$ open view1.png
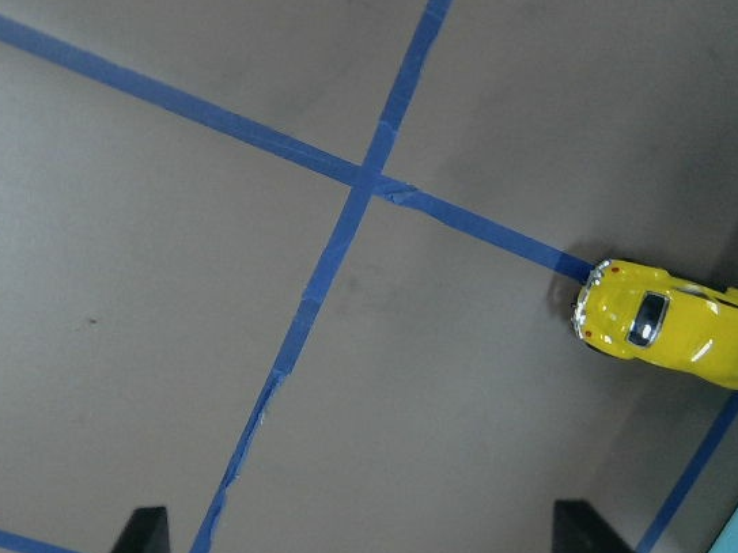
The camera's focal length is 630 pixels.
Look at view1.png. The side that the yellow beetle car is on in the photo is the right.
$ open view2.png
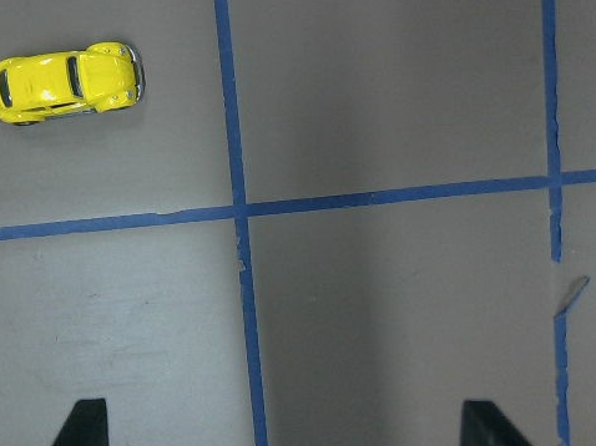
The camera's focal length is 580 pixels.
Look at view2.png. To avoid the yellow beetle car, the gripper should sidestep right.
